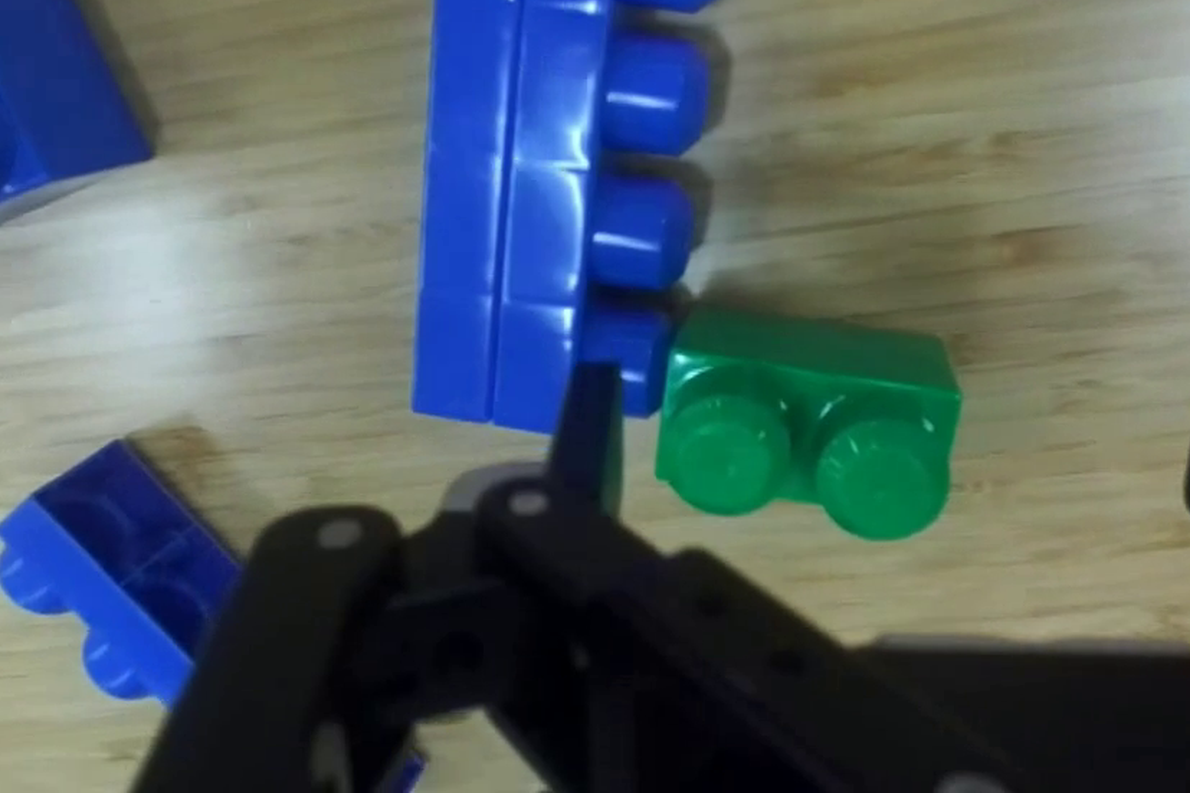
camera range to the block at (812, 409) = 22.8 cm.
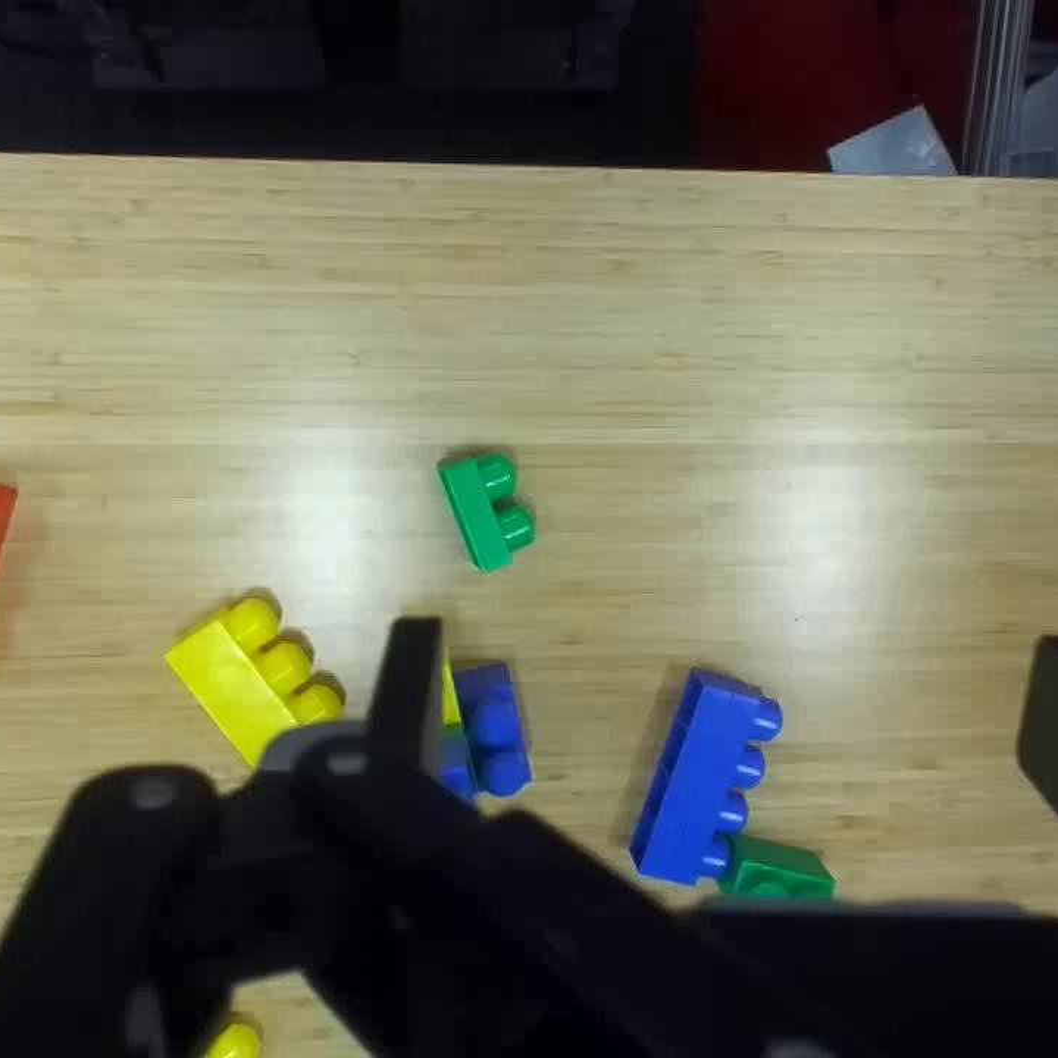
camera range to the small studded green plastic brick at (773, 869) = 65.7 cm.
